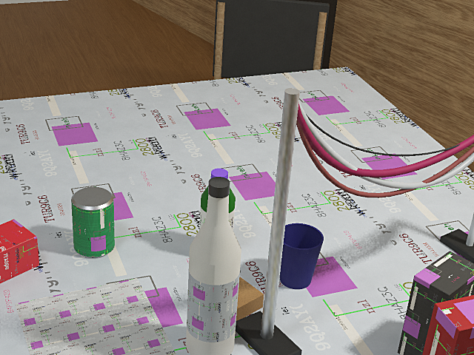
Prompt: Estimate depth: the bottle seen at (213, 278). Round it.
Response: ~1.2 meters

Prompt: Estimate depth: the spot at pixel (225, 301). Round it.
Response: ~1.2 meters

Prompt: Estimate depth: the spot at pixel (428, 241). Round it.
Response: ~1.6 meters

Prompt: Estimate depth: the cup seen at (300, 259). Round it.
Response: ~1.4 meters

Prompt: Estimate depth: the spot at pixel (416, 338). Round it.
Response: ~1.2 meters

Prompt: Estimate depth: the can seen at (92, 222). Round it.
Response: ~1.4 meters

